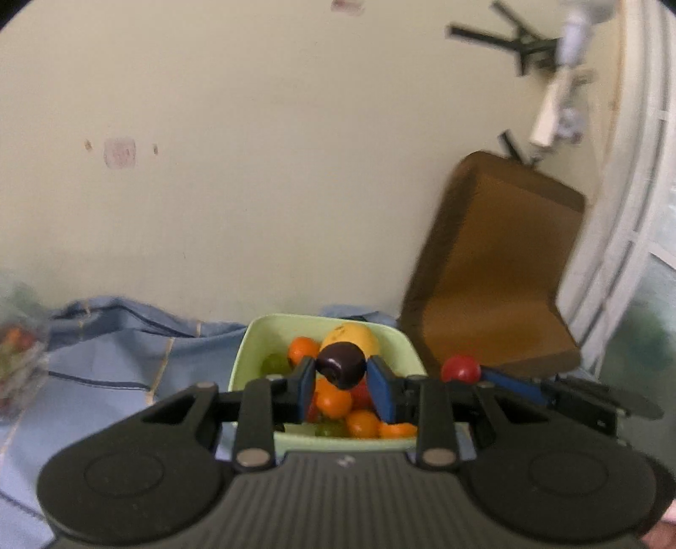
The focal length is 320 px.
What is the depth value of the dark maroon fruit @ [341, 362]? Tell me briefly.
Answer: It's 0.152 meters away.
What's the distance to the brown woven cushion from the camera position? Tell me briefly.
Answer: I'd say 0.445 meters.
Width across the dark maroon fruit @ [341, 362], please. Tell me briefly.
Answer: Around 0.024 meters, I'd say.
